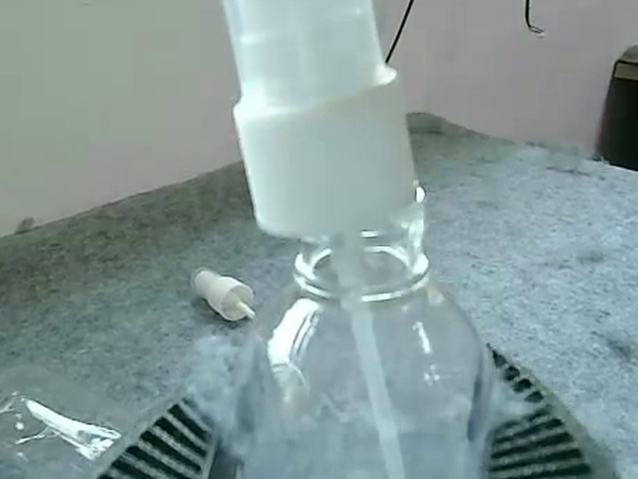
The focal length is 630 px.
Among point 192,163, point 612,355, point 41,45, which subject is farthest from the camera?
point 192,163

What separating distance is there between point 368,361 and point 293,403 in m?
0.02

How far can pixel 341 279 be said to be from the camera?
0.10 m

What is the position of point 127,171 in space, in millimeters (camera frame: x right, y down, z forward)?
(-156, -55, 510)

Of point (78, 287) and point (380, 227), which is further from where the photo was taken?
point (78, 287)

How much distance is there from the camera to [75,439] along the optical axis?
0.28 meters

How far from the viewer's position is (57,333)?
13.95 inches

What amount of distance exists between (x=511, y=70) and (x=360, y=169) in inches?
33.15

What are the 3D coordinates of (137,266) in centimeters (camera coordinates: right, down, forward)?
(-12.5, 1.9, 42.6)

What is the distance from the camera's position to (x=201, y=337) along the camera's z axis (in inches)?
13.96

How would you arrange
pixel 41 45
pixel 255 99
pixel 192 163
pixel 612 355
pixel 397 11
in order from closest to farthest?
pixel 255 99 → pixel 612 355 → pixel 41 45 → pixel 192 163 → pixel 397 11

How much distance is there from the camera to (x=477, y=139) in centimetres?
69.9

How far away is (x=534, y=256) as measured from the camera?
1.490ft

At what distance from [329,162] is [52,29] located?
410 millimetres

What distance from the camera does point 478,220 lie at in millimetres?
509

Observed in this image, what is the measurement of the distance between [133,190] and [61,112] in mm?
89

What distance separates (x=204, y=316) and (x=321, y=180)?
0.977 feet

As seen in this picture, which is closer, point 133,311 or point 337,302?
point 337,302

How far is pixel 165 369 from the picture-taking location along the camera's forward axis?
32.8 cm

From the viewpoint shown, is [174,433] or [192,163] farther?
[192,163]

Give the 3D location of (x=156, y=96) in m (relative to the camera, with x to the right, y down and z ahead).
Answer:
(-0.130, -0.114, 0.506)

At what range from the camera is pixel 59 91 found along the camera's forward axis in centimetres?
44.7
